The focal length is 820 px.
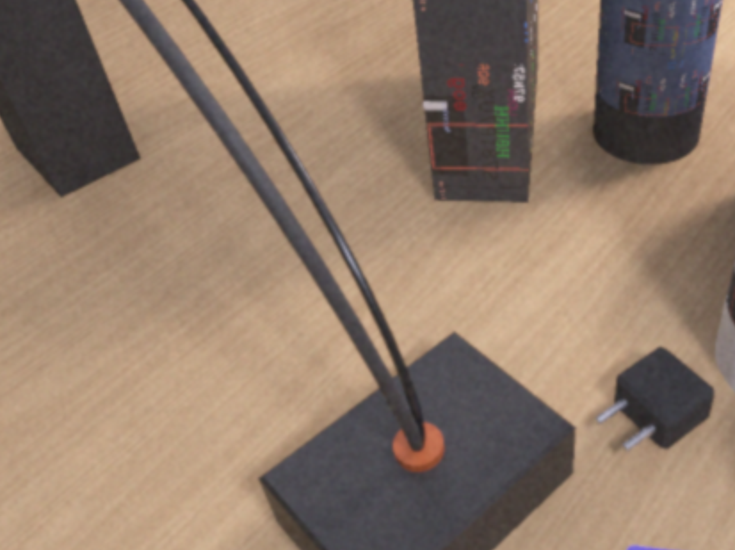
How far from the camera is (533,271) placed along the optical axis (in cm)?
48.4

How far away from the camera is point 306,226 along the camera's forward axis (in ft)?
1.78

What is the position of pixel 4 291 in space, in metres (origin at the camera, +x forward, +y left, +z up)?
(0.538, 0.216, -0.008)

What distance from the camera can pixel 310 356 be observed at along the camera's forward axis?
0.46 metres

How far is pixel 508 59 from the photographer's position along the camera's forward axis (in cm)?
45.4

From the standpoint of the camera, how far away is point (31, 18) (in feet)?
1.71

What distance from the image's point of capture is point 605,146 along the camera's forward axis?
550mm

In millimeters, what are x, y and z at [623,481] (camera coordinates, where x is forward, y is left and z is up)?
(381, -122, -97)

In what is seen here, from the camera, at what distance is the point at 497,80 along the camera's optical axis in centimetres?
46.5

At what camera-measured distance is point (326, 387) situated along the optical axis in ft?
1.47
